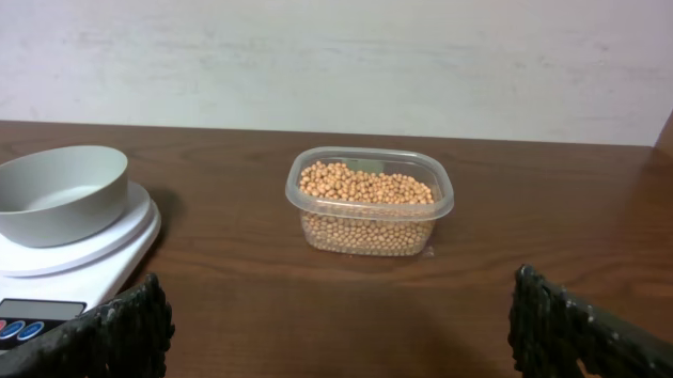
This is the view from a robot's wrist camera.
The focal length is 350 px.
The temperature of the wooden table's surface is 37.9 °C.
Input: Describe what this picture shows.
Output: A clear tub of small tan beans or beads sits on a dark wooden table, with a pale bowl on a white scale to the left and two black gripper fingers in the foreground.
Input: I want to know how far the scale at pixel column 85, row 258 is from the camera. Answer in mm.
Output: 291 mm
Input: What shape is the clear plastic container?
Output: It is a rectangle with rounded corners.
Input: Distance of the bowl at pixel column 57, row 189 from the lens? Answer in mm.
Output: 347 mm
Input: Point column 525, row 69 closer than the beans at pixel column 363, row 189?
Output: no
Input: Point column 180, row 342 is how far from the camera? Answer in mm.
Output: 266 mm
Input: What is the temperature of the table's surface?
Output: 37.9 °C
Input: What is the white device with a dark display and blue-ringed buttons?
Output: A digital scale
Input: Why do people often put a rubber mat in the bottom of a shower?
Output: It helps keep them from slipping on the wet floor.
